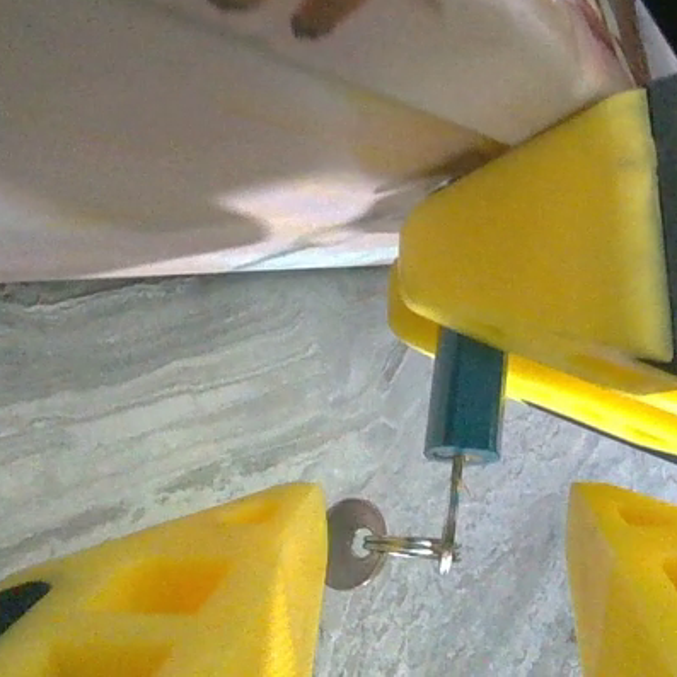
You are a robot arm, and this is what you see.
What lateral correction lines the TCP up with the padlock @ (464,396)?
0.3 cm to the right
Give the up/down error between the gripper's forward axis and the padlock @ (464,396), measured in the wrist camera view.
1.2 cm up
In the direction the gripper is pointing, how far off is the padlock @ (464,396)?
Approx. 1.2 cm
